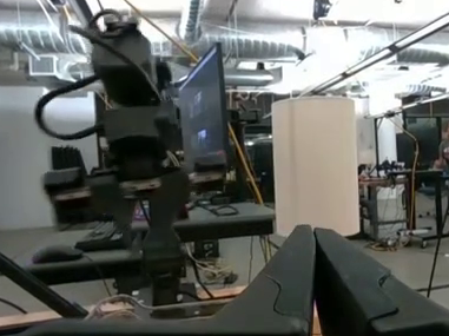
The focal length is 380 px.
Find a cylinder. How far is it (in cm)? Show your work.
Position in the image: (315, 164)
Edge pixels: (273, 168), (356, 165)
Apparent size = √((356 − 273)² + (168 − 165)²) = 83 px
Physical size ≈ 14.4 cm
Distance from the camera = focal length × physical size / apparent size = 380 × 14.4 / 83 = 65.9 cm
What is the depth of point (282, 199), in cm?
67.9
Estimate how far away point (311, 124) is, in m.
0.64
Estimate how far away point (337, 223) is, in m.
0.66
